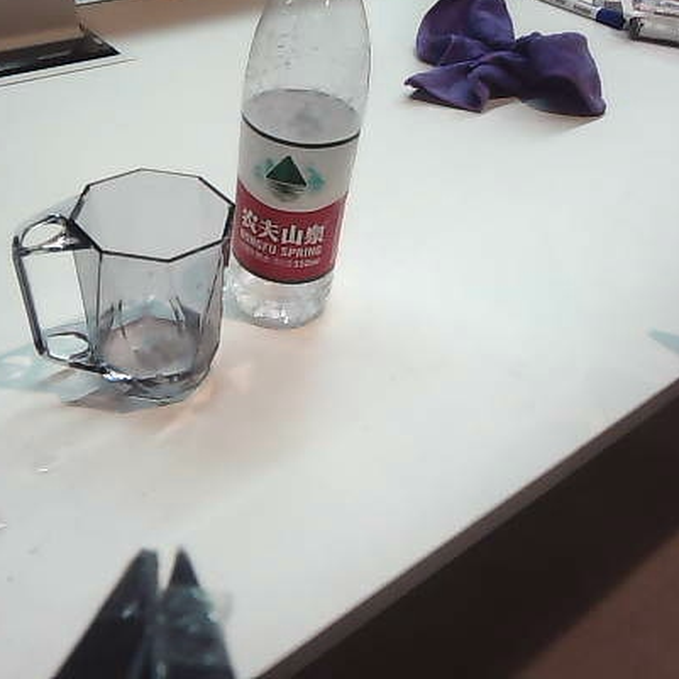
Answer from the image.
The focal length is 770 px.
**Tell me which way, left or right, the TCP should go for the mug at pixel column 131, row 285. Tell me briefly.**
Confirmed: left.

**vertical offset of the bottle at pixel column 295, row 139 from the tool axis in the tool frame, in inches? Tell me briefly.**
Move the gripper 1.9 inches down.

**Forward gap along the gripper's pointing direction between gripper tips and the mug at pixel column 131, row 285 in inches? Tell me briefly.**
9.5 inches ahead.

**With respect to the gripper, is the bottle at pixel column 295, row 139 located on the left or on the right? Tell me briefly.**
Going by the photo, right.

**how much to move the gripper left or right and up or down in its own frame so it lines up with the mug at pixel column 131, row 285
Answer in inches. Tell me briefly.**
The gripper should go 1.7 inches left and 3.8 inches down.

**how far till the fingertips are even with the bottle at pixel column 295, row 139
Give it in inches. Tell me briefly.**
12.0 inches more.

